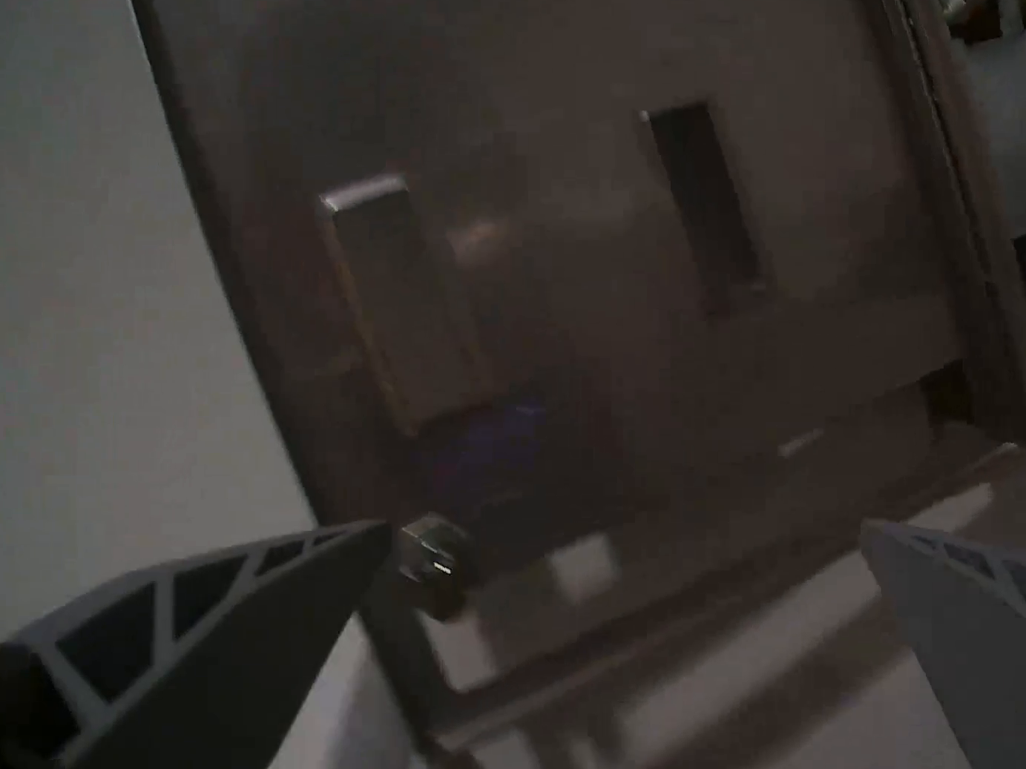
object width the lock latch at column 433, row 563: 2.6 cm.
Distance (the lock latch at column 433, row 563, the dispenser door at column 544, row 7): 21.4 cm.
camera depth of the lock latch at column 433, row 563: 25.7 cm.
